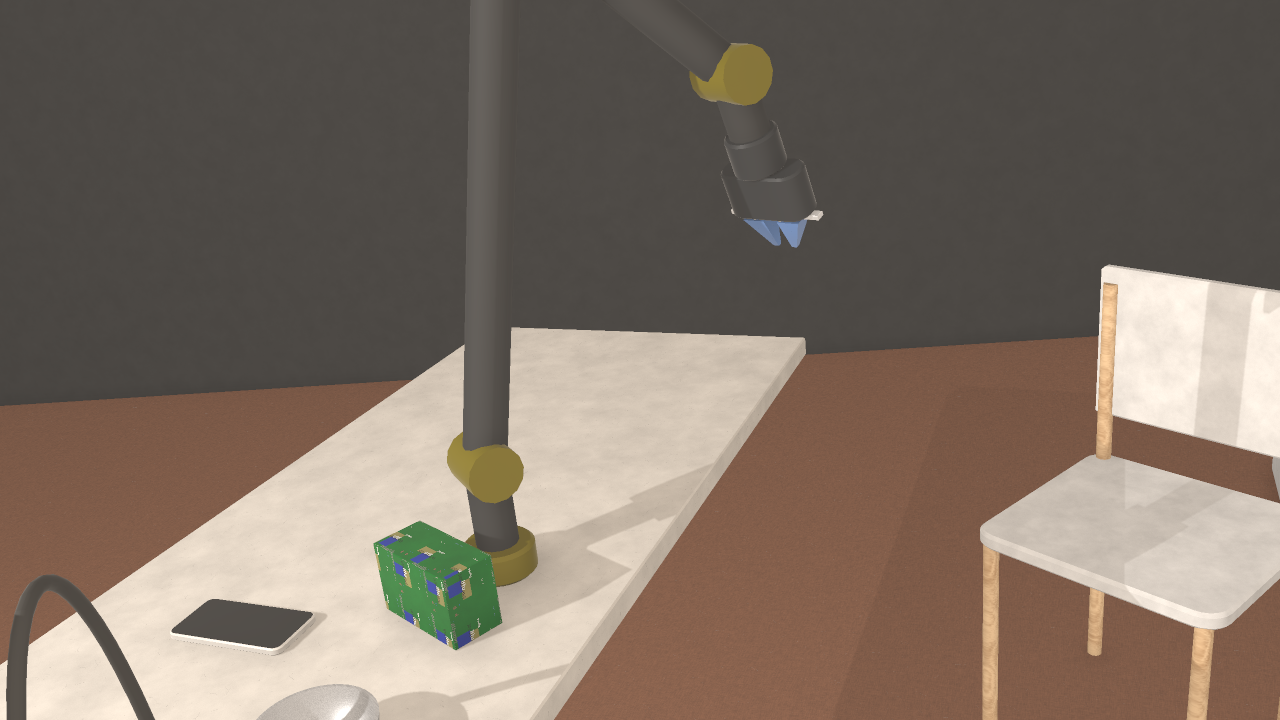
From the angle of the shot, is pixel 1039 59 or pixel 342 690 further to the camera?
pixel 1039 59

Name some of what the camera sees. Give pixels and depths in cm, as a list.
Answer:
- box (438, 583): 106.8 cm

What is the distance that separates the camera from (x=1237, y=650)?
2.347 m

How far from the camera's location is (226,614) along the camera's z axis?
1.179 meters

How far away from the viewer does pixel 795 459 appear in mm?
3394

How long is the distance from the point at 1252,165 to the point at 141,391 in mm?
4213

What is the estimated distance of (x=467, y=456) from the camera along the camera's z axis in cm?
115.3

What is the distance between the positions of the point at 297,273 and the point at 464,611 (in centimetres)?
342.7

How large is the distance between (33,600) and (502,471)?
50.0 cm

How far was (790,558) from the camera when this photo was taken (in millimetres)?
2868

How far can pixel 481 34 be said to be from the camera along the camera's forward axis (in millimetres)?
1045

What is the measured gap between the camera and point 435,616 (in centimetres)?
109.6

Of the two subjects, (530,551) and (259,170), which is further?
(259,170)

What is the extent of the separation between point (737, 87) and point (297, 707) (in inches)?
28.38

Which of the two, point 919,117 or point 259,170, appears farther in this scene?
point 259,170

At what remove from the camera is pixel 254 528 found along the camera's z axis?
137.6cm

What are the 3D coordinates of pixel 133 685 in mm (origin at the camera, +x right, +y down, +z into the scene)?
(-390, 251, 866)

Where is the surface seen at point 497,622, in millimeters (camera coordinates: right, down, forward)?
(-142, 261, 1120)
